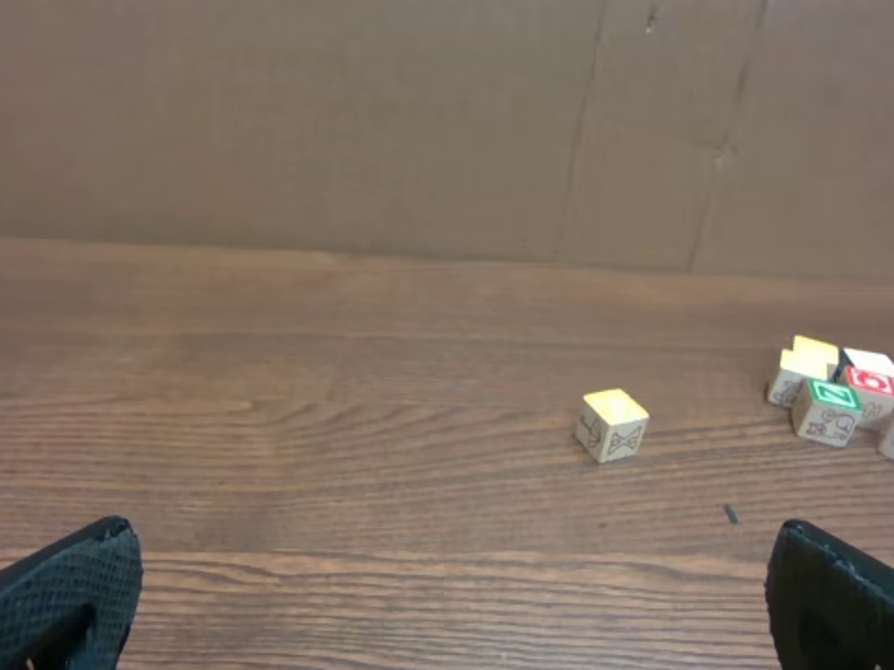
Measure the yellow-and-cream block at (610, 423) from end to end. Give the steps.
Actual span: about 4.6 cm
Opposite edges: (601, 462), (619, 389)
Apparent span = sqrt((619 - 601)^2 + (462 - 389)^2) = 75 px
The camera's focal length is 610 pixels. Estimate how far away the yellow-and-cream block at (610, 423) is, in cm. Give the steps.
Distance from the camera = focal length * actual span / apparent span = 610 * 4.6 / 75 = 37.4 cm
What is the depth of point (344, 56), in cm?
54.0
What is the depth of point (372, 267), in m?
0.592
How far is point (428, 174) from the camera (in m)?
0.593
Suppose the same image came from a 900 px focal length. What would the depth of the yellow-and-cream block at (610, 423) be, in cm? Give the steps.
Distance from the camera = focal length * actual span / apparent span = 900 * 4.6 / 75 = 55.2 cm
